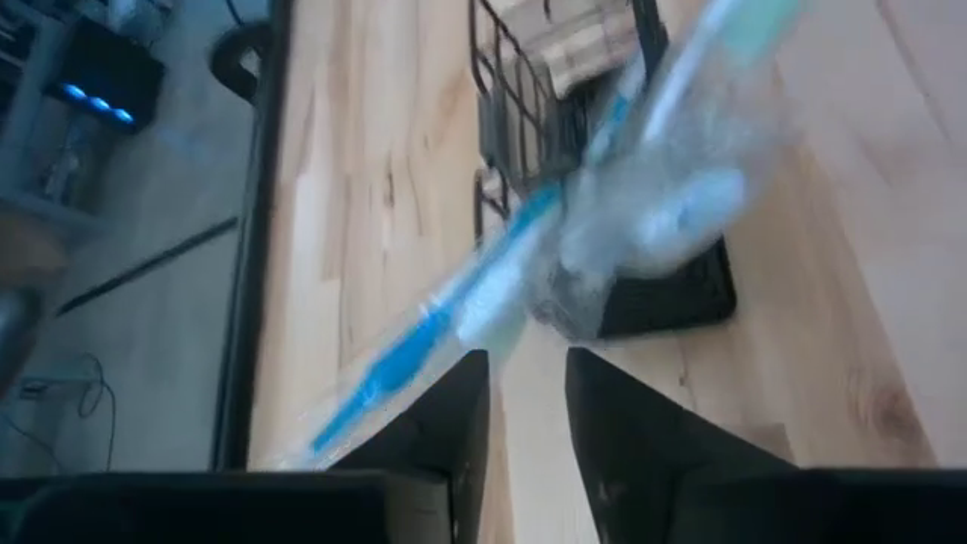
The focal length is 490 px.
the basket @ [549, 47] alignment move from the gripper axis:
Right by 31 mm, up by 89 mm
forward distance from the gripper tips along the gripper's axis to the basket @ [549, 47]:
267 mm
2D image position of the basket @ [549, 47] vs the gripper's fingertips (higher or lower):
Higher
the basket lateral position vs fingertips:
Right by 31 mm
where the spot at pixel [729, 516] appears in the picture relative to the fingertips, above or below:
Below
